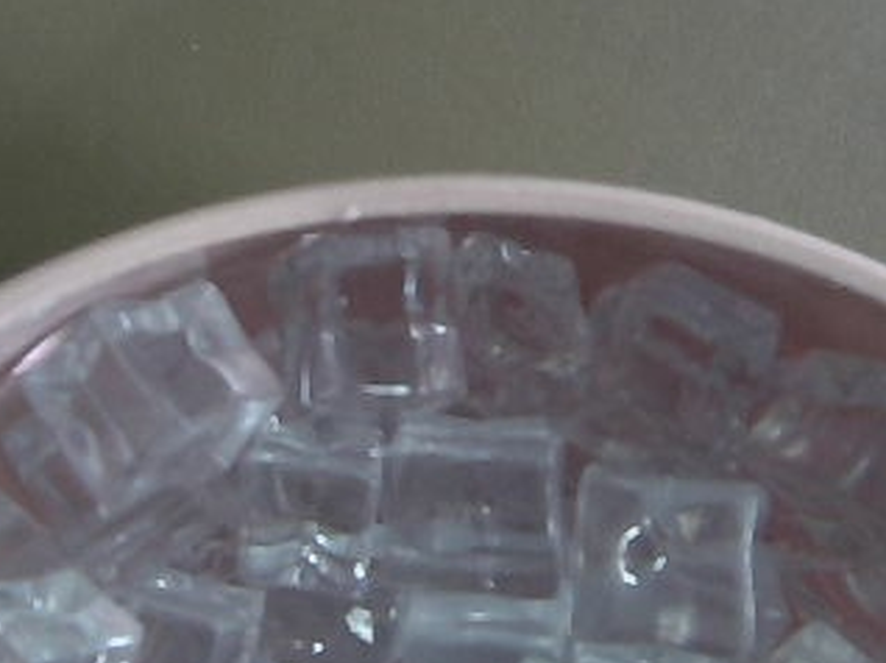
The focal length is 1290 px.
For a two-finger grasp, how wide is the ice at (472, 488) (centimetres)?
Close to 2.4 cm.
